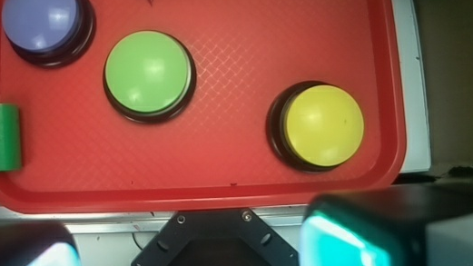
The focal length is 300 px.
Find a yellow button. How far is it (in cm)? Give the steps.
Position in the image: (324, 121)
Edge pixels: (324, 85), (324, 165)
Apparent size = 165 - 85 = 80 px
Actual size ≈ 6.9 cm
Distance from the camera = focal length * actual size / apparent size = 300 * 6.9 / 80 = 25.9 cm
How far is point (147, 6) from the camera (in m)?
0.297
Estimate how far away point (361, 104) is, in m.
0.293
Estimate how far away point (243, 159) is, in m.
0.288
